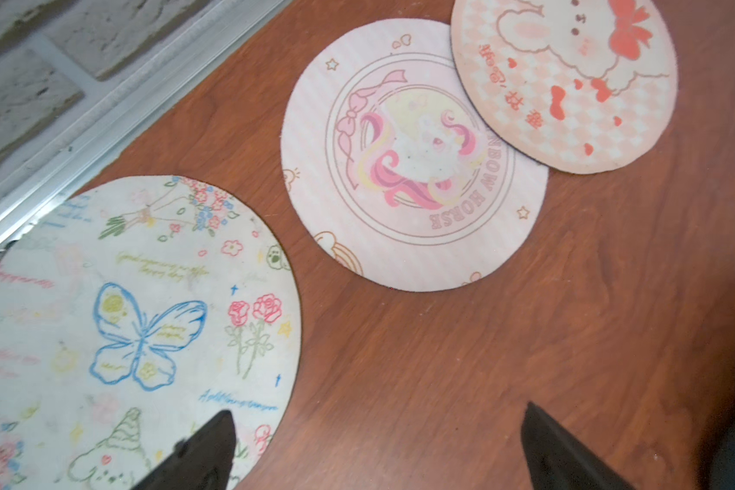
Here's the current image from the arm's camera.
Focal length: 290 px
1. What's the vertical misalignment between the gripper heading and the unicorn coaster seen at (418, 198), seen in the wrist cam (millimetres)?
up by 33
2. What is the lateral distance, with direction, from the gripper tips to the unicorn coaster seen at (418, 198) (millimetres)?
right by 23
3. After a 300 mm push forward along its pointing axis, is the end effector still shy of the unicorn coaster seen at (418, 198)?
no
4. Does the butterfly coaster seen at (138, 315) lie closer than 330 mm to the tips of the claw?
yes
